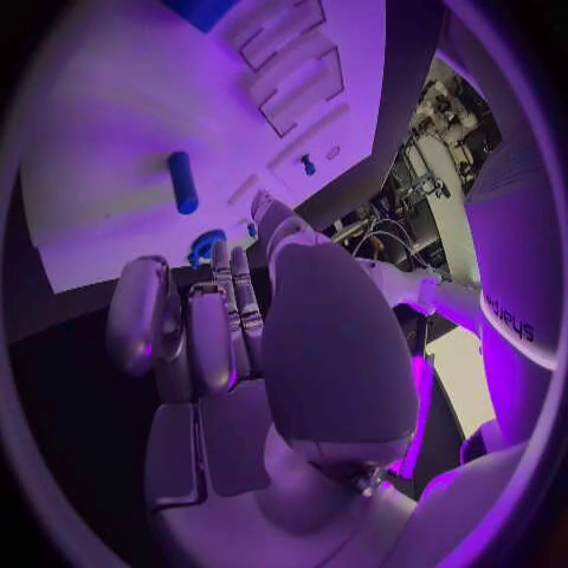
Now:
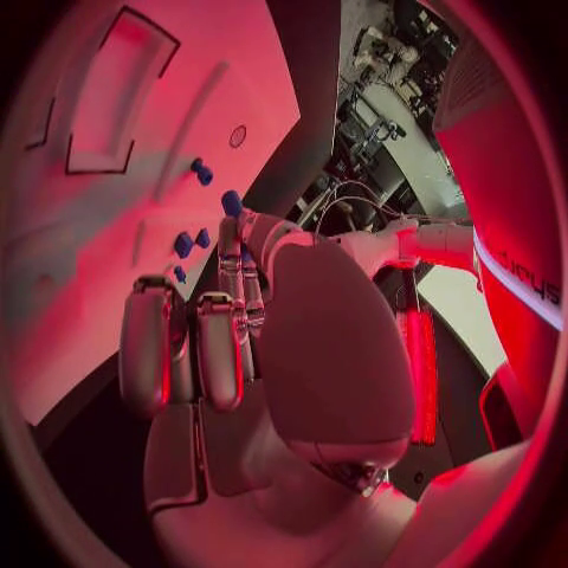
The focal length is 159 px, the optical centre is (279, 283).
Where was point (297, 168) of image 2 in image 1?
[352, 191]
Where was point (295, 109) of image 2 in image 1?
[369, 147]
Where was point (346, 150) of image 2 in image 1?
[393, 191]
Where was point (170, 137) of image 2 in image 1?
[302, 132]
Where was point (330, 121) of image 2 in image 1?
[389, 163]
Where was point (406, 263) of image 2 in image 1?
[423, 308]
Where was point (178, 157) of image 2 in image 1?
[300, 147]
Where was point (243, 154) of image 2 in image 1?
[328, 165]
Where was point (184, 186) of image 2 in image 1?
[290, 167]
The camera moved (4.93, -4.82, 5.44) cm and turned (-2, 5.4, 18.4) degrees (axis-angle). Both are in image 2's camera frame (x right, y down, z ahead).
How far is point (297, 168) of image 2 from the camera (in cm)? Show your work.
Same point in image 1: (352, 191)
Lens distortion: too large to triangulate
Estimated depth ≈ 36.6 cm
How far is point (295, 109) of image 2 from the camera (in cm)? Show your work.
Same point in image 1: (369, 147)
Lens distortion: too large to triangulate
Estimated depth ≈ 17.4 cm
